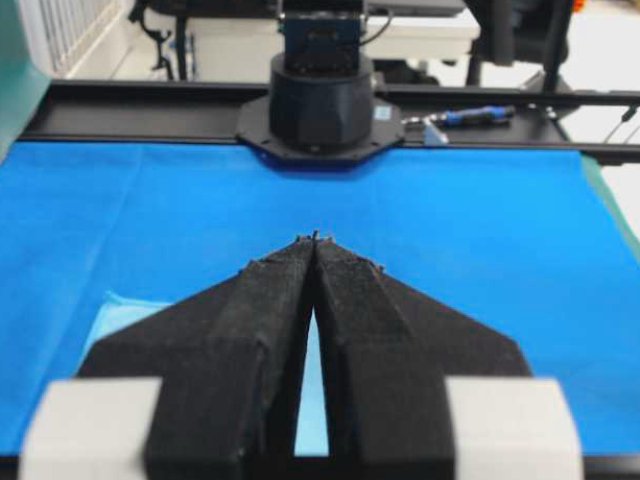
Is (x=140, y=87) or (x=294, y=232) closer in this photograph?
(x=294, y=232)

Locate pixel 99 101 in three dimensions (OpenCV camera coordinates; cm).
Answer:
(-30.6, -19.2, 91.4)

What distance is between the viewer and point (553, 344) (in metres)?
0.104

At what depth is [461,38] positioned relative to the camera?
1.222 metres

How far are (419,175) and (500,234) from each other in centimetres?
13.9

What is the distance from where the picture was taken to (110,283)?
0.124 metres

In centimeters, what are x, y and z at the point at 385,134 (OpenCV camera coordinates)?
(7.9, -12.7, 79.8)

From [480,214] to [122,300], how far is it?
1.953ft

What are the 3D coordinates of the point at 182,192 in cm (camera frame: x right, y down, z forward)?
(-14.9, -5.1, 71.5)

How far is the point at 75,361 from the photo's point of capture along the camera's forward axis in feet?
0.352

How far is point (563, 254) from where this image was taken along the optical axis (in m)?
0.625

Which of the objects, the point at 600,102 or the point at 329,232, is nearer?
the point at 329,232

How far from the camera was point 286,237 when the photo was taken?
64.3 centimetres

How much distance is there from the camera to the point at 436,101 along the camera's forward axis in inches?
36.20

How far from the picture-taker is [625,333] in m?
0.099

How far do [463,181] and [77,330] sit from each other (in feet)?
2.213

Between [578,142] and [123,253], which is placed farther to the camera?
[578,142]

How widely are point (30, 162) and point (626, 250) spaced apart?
0.651 meters

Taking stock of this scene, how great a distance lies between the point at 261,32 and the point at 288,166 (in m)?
0.624

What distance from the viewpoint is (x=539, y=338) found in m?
0.110

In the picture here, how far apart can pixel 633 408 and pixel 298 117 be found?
67.9 cm
